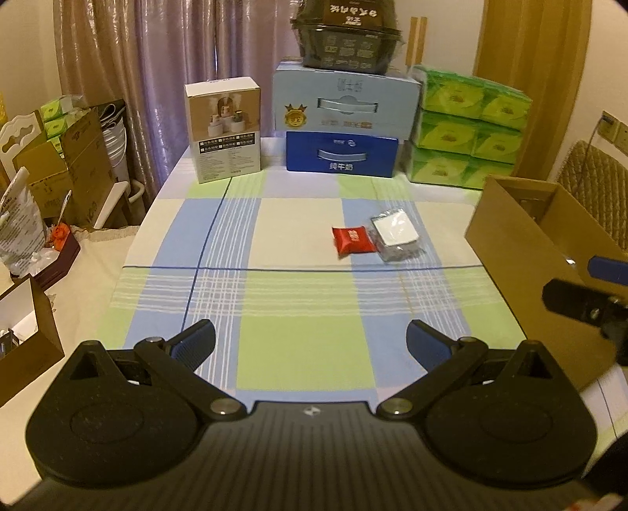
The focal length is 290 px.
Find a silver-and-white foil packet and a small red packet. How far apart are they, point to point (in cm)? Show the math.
Silver-and-white foil packet: at (397, 233), depth: about 41.7 cm
Small red packet: at (352, 242), depth: about 41.6 cm
Offset in the image plane: about 6.8 cm
Depth offset = 41.7 - 41.6 = 0.1 cm
Distance = sqrt(offset in the image plane^2 + depth offset^2) = sqrt(6.8^2 + 0.1^2) = 6.8 cm
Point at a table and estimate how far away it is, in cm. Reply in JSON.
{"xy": [243, 235], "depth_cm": 44.1}
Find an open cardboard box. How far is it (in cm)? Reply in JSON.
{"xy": [522, 251], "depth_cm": 32.8}
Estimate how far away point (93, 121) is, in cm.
88.2
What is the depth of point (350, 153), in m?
0.563
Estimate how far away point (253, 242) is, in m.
0.433
